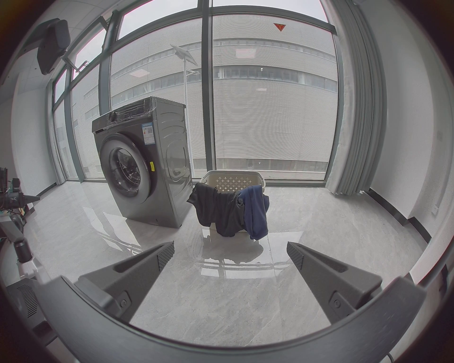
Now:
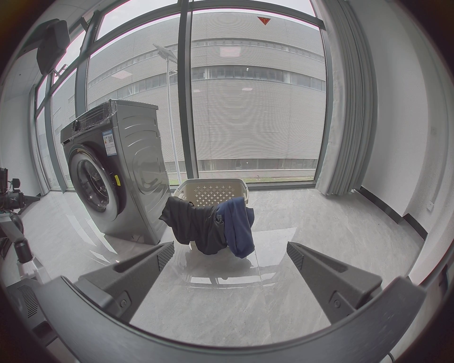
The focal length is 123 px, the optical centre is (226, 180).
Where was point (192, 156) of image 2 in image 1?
[212, 152]
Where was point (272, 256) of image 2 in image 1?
[283, 241]
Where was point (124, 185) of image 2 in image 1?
[156, 171]
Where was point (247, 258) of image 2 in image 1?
[260, 243]
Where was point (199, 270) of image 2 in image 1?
[217, 251]
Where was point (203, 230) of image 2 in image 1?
[225, 213]
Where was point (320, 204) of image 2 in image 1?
[329, 201]
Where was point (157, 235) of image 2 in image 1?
[180, 219]
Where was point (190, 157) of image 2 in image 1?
[210, 153]
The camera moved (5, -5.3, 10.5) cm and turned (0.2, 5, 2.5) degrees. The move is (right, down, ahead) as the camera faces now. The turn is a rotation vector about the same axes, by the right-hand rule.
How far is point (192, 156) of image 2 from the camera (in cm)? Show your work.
Same point in image 1: (212, 152)
Lens distortion: small
With the camera's turn undone = (212, 152) rotated by (-0.2, -5, -2.5) degrees = (200, 153)
Disparity in x = 200 - 192 = 8 px, too small to triangulate
Depth by eye ≈ 109.7 cm
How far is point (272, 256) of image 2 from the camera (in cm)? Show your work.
Same point in image 1: (283, 241)
Lens distortion: too large to triangulate
Depth by eye ≈ 61.2 cm
